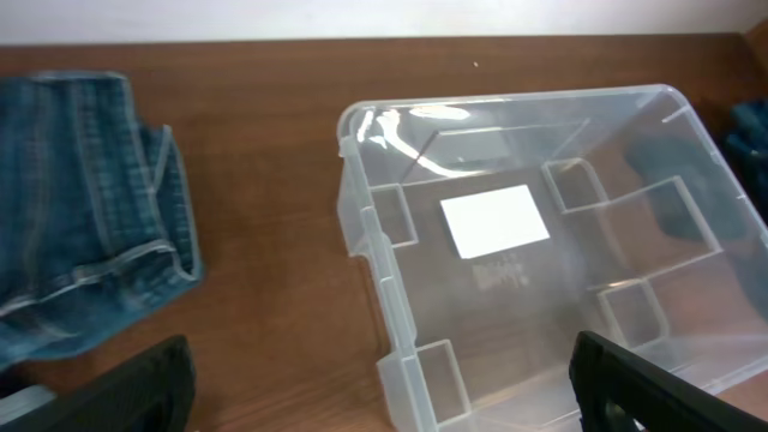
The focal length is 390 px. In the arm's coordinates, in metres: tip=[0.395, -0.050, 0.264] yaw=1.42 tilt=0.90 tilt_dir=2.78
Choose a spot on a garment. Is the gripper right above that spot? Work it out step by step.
Garment: pixel (100, 252)
Spot straight below the gripper: (301, 379)
Offset right in the picture ≈ -0.156 m
Offset up in the picture ≈ 0.080 m
Picture right, in the arm's axes = (cos(yaw), sin(yaw)) = (cos(1.42), sin(1.42)) = (0.150, 0.989)
Picture up, in the arm's axes = (-sin(yaw), cos(yaw)) = (-0.989, 0.150)
Move = offset right × picture right + offset up × picture up = -0.156 × (0.150, 0.989) + 0.080 × (-0.989, 0.150) = (-0.103, -0.142) m
Target = tip + move = (0.395, -0.050) + (-0.103, -0.142) = (0.292, -0.192) m
Distance to move = √((-0.103)² + (-0.142)²) = 0.175 m
Lined up (within 0.02 m)? 0.175 ≥ 0.02, so no
